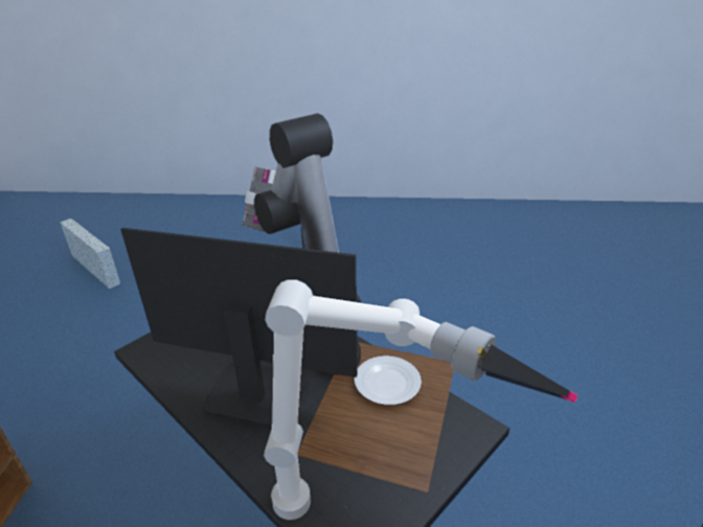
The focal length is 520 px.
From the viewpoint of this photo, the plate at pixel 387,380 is 1.29 meters away.
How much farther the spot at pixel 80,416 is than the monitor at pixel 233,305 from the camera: 1.08 meters.
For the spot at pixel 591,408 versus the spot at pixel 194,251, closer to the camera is the spot at pixel 194,251.
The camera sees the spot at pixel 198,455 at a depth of 2.02 meters.
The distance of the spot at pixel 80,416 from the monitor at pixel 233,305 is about 1.53 meters.
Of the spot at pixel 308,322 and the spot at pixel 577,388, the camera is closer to the spot at pixel 308,322.
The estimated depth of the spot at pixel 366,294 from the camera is 2.90 meters.
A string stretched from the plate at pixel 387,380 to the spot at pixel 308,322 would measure 0.59 meters.
